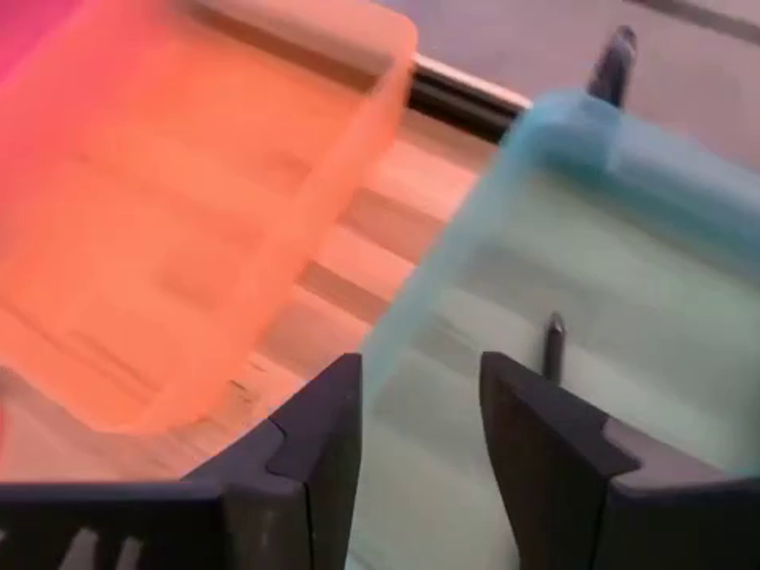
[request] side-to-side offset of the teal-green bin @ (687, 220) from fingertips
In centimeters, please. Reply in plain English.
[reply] Just about 16.7 centimeters right.
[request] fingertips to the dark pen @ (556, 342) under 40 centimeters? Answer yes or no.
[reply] Yes.
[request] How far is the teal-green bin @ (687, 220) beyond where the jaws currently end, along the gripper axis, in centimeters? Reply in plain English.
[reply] That'd be 19.2 centimeters.
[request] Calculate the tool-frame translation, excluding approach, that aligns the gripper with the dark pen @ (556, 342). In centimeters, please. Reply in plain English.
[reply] Move the gripper 8.4 centimeters right and 6.8 centimeters down.
